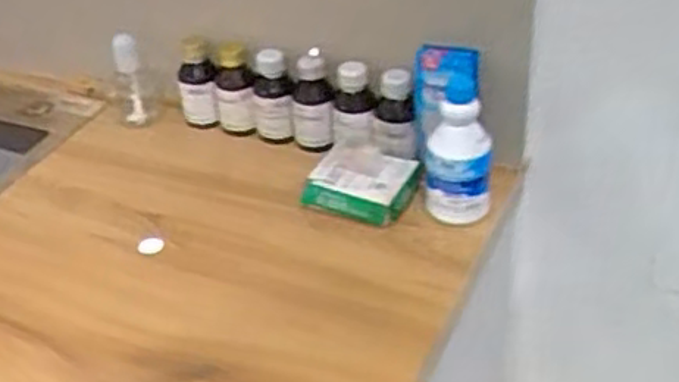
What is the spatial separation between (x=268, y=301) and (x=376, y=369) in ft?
0.42

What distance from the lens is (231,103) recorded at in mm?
995

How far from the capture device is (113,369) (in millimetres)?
733

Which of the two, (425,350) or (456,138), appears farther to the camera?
(456,138)

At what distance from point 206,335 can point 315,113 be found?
29.3 cm

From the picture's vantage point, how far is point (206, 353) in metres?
0.75

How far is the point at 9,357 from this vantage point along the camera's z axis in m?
0.76

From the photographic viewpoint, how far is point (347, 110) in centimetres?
93.9

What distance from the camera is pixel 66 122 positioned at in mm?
1050

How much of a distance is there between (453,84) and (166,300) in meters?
0.33

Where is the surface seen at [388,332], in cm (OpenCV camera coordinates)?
(4.1, 11.8, 75.2)

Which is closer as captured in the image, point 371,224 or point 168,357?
point 168,357

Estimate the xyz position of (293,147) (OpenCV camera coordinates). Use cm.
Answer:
(-5.0, -4.7, 98.3)

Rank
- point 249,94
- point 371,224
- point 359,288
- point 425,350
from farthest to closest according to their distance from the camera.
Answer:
point 249,94, point 371,224, point 359,288, point 425,350

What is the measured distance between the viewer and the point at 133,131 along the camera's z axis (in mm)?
1031

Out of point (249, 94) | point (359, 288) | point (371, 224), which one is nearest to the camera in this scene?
point (359, 288)

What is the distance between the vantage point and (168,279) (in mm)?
830

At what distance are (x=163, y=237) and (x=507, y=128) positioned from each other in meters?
0.35

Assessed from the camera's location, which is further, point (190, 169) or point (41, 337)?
point (190, 169)

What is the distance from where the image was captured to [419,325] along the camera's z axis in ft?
2.49

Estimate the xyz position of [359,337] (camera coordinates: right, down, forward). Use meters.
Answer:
(0.016, 0.122, 0.753)

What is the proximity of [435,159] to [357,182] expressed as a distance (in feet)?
0.31

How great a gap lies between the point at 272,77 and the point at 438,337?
35.3cm
